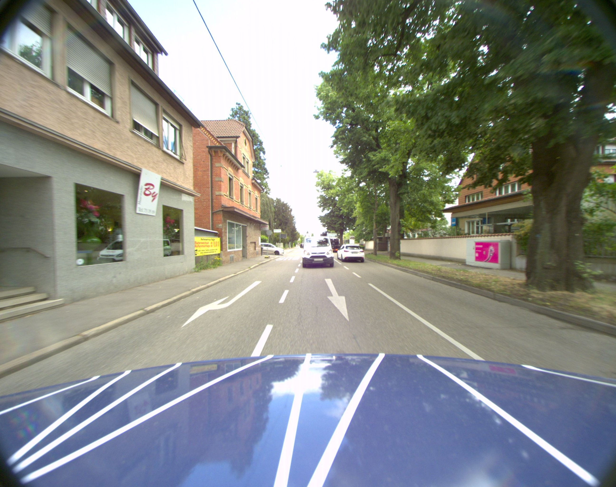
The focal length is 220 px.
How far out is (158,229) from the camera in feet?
27.1

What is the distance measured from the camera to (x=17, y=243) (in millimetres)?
4804

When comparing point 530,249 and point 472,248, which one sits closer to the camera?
point 530,249

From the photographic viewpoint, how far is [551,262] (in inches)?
208

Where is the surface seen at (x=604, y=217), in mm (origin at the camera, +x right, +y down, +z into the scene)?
(12112, -1167, 8876)

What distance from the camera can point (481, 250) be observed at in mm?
12126

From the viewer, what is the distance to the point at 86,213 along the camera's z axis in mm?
5824

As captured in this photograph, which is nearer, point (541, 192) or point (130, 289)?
point (541, 192)

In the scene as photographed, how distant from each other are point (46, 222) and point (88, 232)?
1250mm

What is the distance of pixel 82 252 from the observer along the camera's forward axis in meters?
5.81

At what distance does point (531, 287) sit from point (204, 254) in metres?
13.4

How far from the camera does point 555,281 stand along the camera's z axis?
524 cm

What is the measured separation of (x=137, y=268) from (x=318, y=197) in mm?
42643

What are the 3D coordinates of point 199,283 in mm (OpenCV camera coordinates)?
(-4489, 1521, 8843)

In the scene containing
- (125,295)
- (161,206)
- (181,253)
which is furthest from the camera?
(181,253)

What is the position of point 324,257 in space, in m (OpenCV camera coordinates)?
(0.94, 0.71, 13.55)

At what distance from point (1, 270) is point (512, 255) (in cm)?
1815

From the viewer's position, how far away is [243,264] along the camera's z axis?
620 inches

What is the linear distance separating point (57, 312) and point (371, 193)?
2274 centimetres

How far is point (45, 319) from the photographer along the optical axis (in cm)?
457

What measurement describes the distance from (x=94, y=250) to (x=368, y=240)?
34.9 m

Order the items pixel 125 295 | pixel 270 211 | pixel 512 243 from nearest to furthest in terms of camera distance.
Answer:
pixel 125 295 < pixel 512 243 < pixel 270 211
